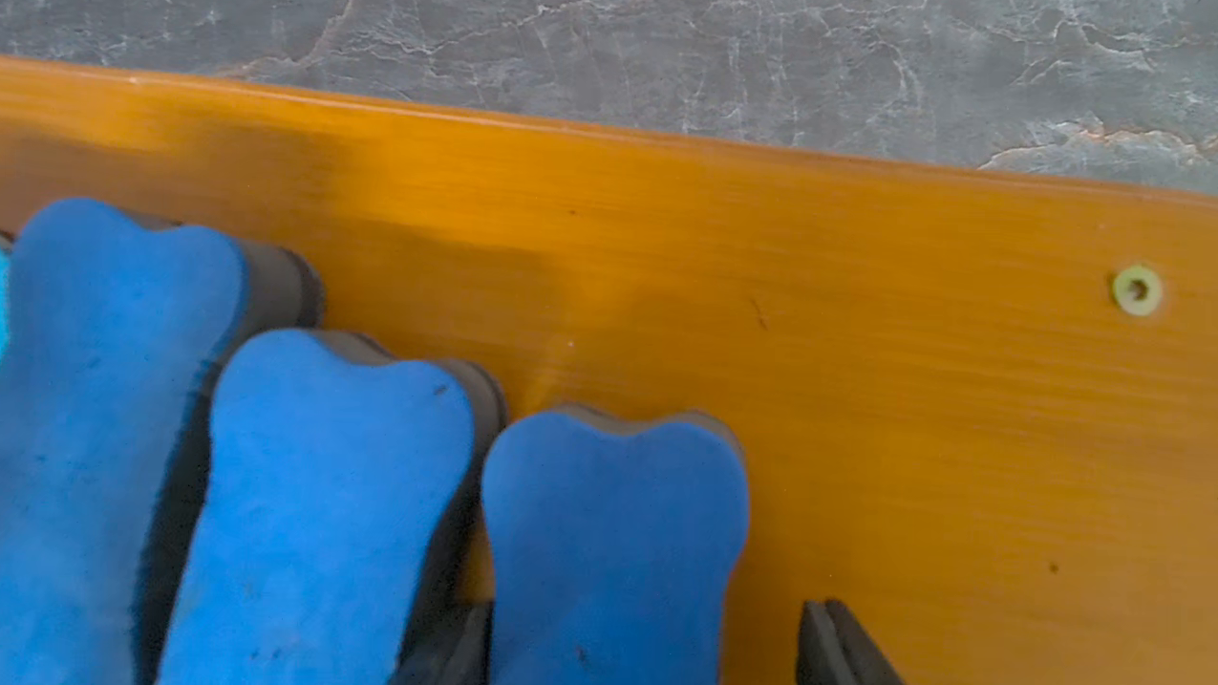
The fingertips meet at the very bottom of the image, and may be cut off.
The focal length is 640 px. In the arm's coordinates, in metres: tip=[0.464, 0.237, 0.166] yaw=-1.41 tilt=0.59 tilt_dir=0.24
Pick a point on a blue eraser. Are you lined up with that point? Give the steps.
Blue eraser: at (35, 621)
Going straight down, the gripper lands at: (644, 645)
Error right in the picture ≈ -0.082 m
Error up in the picture ≈ 0.004 m
Picture right, in the arm's axes = (cos(yaw), sin(yaw)) = (cos(-1.41), sin(-1.41)) = (0.160, -0.987)
Picture up, in the arm's axes = (-sin(yaw), cos(yaw)) = (0.987, 0.160)
Move = error right × picture right + error up × picture up = -0.082 × (0.160, -0.987) + 0.004 × (0.987, 0.160) = (-0.009, 0.082) m
New position = tip + move = (0.464, 0.237) + (-0.009, 0.082) = (0.455, 0.319) m
Length of the move = √((-0.009)² + 0.082²) = 0.082 m
Lined up (within 0.02 m)? 0.082 ≥ 0.02, so no
